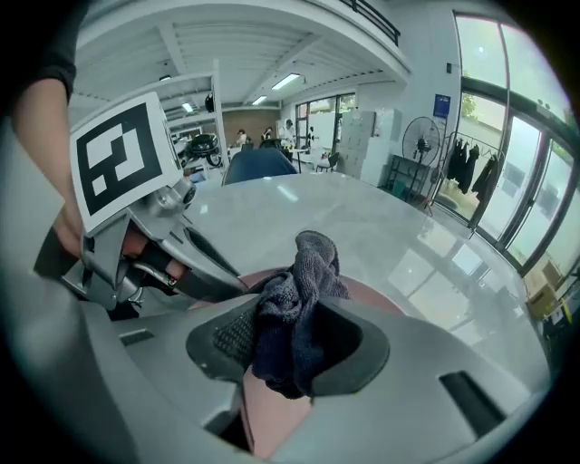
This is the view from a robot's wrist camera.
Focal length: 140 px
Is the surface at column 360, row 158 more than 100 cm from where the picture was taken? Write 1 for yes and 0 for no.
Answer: 1
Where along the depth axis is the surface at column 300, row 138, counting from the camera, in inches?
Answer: Around 207.0 in.
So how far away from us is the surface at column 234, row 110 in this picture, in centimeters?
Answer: It's 397.9 cm away.
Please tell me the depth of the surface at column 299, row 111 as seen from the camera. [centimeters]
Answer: Roughly 471.8 cm from the viewpoint.
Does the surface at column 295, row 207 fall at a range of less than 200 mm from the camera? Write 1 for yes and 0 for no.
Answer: 0
